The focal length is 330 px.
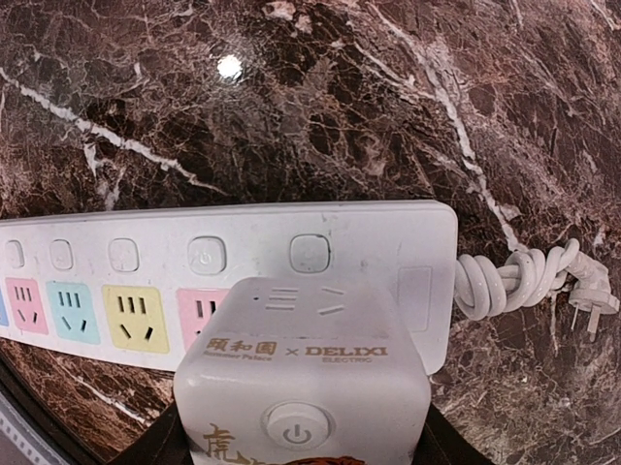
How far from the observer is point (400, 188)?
0.500ft

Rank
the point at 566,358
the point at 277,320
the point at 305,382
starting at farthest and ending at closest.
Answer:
1. the point at 566,358
2. the point at 277,320
3. the point at 305,382

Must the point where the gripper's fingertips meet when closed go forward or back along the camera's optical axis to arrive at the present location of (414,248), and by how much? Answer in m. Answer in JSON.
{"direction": "forward", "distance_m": 0.033}

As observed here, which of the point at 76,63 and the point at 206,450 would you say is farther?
the point at 76,63

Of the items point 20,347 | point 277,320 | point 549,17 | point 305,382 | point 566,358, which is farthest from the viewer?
point 20,347

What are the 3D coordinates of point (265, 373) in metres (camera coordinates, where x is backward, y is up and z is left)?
(-0.062, -0.028, 0.007)

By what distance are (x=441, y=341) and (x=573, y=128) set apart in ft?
0.467

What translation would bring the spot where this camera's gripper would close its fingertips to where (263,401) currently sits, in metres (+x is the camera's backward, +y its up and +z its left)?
(0.032, 0.018, 0.008)

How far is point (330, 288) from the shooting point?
0.350 ft

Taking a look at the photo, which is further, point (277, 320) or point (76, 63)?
point (76, 63)

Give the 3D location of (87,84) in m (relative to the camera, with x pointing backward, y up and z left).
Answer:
(-0.154, 0.087, 0.125)

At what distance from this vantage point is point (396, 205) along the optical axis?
0.413ft

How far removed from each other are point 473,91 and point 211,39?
0.136 meters

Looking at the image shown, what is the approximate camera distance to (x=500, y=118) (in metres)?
0.143

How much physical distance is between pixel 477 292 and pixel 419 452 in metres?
0.084

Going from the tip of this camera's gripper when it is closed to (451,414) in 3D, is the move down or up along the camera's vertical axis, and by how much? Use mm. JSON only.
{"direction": "down", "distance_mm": 60}

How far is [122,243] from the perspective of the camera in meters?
0.135

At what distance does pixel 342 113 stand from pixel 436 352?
0.117 metres

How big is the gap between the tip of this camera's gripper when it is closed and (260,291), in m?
0.037

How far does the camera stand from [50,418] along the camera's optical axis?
0.651 feet

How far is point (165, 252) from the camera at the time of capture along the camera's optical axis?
0.134 m

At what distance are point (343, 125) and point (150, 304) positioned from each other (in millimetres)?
121

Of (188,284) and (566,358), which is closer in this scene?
(188,284)

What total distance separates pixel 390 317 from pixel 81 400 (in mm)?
240

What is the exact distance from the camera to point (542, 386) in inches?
6.44

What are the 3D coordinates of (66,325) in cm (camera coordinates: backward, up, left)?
(-14.5, -5.0, 12.7)

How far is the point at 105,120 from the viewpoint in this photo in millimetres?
157
